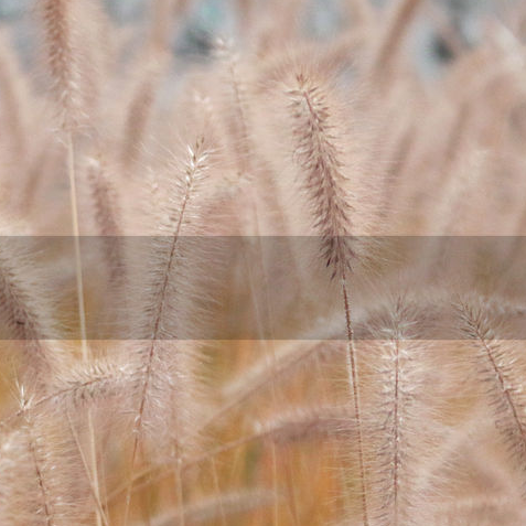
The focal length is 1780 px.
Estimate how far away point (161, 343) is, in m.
0.719
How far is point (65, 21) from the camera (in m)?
0.865
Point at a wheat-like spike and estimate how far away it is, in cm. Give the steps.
Pixel: (169, 301)
Edge pixels: (146, 446), (194, 143)
Apparent span = √((194 - 146)² + (446 - 143)²) = 307 px
Actual span ≈ 12.4 cm
Depth = focal length × actual span / apparent span = 1780 × 12.4 / 307 = 71.9 cm
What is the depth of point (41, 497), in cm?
67.8
